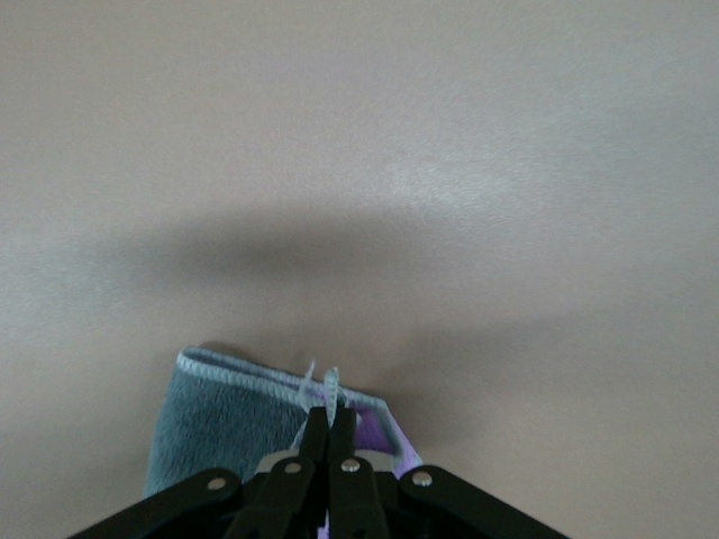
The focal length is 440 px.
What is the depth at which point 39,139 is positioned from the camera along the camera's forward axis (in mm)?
184

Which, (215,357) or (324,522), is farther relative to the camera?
(215,357)

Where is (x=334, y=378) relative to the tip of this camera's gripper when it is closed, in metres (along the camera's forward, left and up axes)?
(0.019, 0.001, 0.014)

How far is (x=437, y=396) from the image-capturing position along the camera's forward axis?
7.61 inches

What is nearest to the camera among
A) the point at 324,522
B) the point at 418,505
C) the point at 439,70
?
the point at 418,505

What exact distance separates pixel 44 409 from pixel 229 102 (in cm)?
16.2

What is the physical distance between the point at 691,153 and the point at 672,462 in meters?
0.136

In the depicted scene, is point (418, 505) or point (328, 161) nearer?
point (418, 505)

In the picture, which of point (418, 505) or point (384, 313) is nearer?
point (418, 505)

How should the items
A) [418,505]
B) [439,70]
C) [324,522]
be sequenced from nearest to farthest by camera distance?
1. [418,505]
2. [324,522]
3. [439,70]

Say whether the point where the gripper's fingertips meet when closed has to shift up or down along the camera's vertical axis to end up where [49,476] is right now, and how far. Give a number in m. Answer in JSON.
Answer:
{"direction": "down", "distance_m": 0.036}

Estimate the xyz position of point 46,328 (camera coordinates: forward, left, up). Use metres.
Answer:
(0.193, 0.141, -0.026)

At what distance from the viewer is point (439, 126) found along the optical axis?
180 mm

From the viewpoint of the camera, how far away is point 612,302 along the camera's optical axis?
0.613 feet

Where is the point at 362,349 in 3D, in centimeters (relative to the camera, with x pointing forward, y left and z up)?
(19.1, 0.0, -3.5)

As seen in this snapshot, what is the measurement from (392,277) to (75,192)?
0.142m

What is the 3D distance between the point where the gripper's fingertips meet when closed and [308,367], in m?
0.036

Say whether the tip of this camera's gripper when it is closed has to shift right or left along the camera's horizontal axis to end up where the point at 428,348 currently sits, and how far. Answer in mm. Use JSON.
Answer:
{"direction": "right", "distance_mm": 40}

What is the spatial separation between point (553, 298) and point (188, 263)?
159 mm

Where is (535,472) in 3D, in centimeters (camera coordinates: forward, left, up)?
(19.6, -7.9, -9.1)

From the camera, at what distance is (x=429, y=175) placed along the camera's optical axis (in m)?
0.182

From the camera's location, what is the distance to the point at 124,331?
0.192m

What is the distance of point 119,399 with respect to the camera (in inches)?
7.70

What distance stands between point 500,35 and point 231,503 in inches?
7.49

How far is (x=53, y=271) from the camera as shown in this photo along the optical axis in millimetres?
190

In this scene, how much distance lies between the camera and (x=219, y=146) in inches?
7.19

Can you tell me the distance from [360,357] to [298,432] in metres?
0.040
